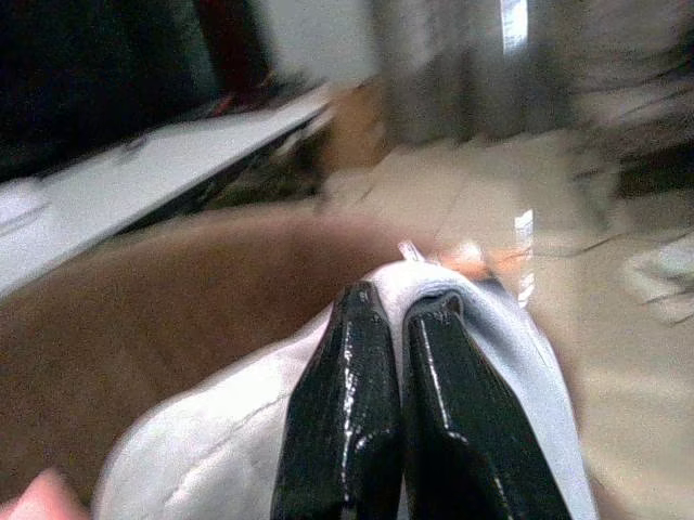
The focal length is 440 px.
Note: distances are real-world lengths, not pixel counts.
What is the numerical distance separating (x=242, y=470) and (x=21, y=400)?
483 millimetres

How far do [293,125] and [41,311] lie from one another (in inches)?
26.24

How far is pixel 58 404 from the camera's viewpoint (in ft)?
1.487

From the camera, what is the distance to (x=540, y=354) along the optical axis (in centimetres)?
11.3

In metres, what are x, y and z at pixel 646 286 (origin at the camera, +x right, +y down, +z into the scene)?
(0.786, 0.071, 1.164)

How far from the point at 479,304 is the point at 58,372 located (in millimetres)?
503

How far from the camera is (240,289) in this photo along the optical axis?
0.527m

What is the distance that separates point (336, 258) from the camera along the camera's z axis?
20.46 inches

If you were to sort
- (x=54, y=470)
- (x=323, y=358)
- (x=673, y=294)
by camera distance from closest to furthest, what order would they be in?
(x=323, y=358), (x=54, y=470), (x=673, y=294)

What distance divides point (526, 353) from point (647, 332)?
3.806ft

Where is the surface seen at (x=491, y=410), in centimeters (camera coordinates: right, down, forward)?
(2.0, 2.1, 6.3)

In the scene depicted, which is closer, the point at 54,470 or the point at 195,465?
the point at 195,465

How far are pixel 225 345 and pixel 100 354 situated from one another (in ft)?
0.429

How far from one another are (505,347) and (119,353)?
48.5 centimetres

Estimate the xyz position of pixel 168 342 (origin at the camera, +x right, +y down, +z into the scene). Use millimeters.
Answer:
(-206, 94, 501)

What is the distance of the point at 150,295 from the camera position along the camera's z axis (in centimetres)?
50.9

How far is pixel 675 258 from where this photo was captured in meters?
1.143

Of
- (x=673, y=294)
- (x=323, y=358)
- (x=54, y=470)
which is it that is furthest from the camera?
(x=673, y=294)

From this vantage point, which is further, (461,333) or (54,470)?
(54,470)

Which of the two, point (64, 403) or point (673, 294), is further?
point (673, 294)

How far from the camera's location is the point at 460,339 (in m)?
0.073

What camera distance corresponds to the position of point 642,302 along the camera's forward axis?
1131mm

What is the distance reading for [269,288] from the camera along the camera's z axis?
1.737 ft
